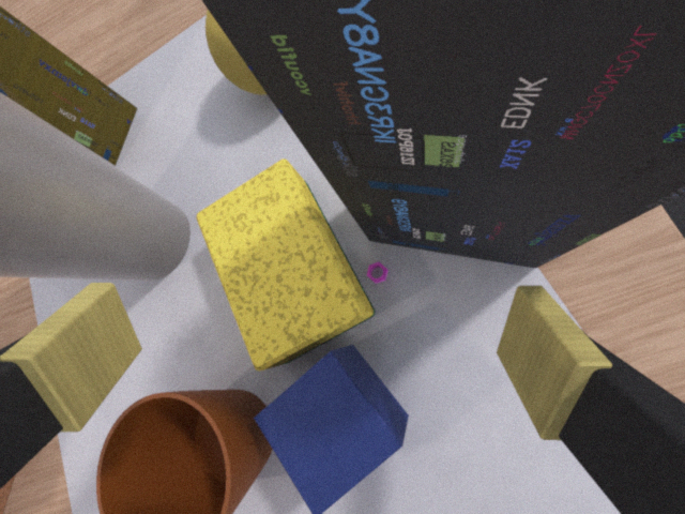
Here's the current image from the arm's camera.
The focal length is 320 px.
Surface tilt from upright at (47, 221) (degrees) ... 6
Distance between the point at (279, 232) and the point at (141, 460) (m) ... 0.12
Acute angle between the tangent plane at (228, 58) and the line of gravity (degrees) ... 28
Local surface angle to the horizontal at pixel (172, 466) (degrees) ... 80
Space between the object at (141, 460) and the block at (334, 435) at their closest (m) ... 0.01
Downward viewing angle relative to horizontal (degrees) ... 72
